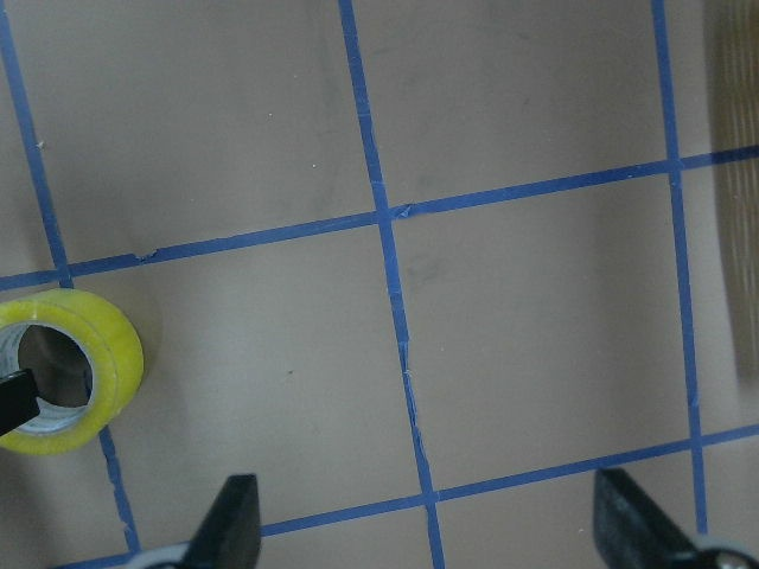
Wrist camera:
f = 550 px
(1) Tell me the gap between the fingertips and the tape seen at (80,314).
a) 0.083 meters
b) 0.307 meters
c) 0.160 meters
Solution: b
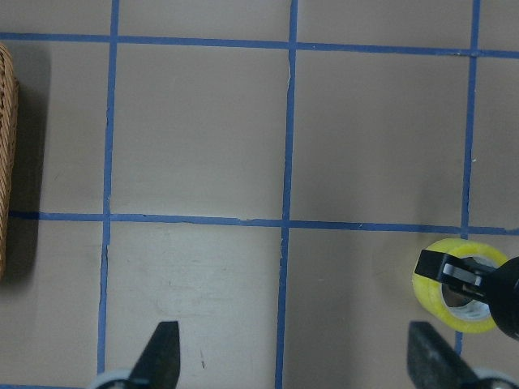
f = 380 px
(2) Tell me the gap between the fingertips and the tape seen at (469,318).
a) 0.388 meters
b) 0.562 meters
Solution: a
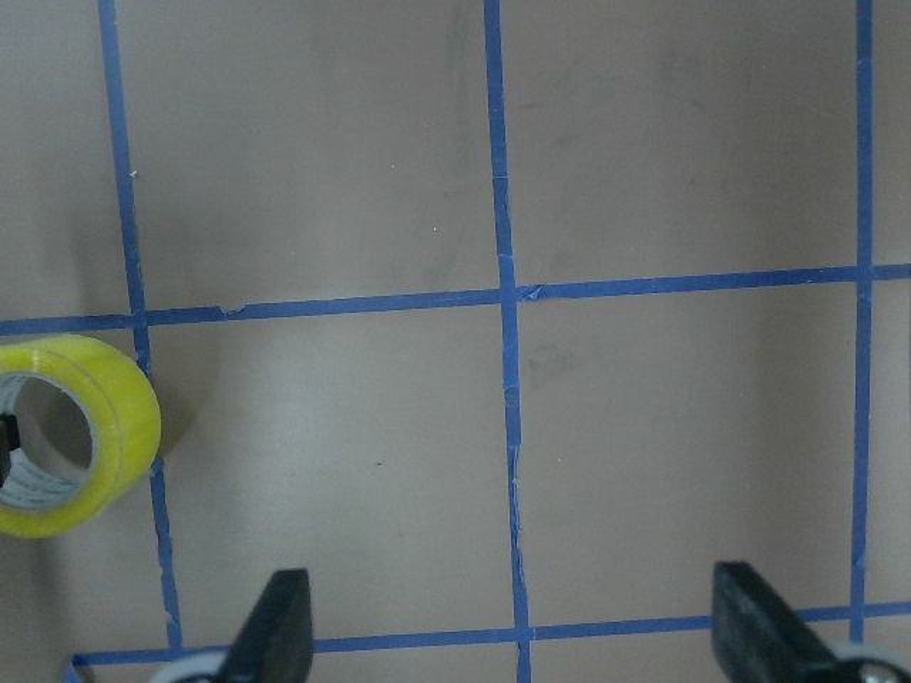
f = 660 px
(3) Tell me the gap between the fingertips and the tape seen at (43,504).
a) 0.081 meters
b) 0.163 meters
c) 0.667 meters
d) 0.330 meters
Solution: d
